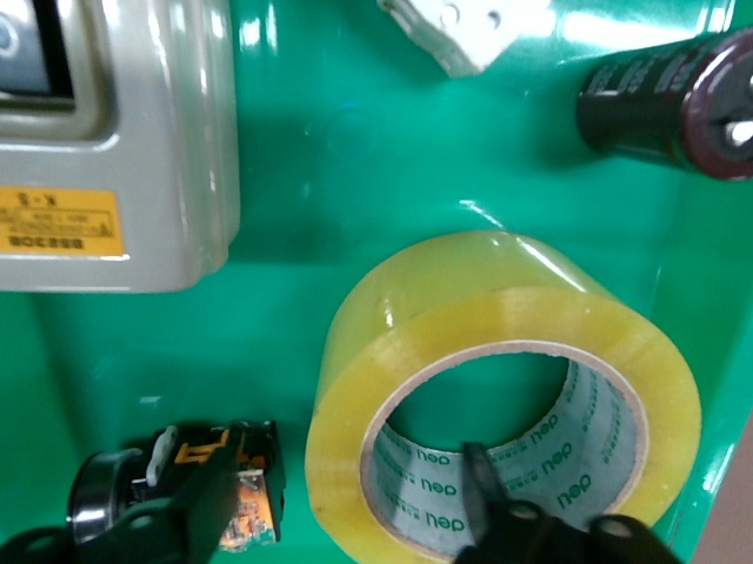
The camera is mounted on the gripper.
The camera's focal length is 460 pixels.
In camera depth, does carrying the white breaker at (121, 194) to the green tray at (372, 155) take it farther from the lens or closer to the lens?

Farther.

In the photo, compared with the green tray at (372, 155), is the tape at (459, 299) down or up?

Down.

Would moving right or moving left take the gripper away from the tape at (459, 299)?

Left.

To end up at the green tray at (372, 155), should the white breaker at (121, 194) be nudged left or right?

Right.

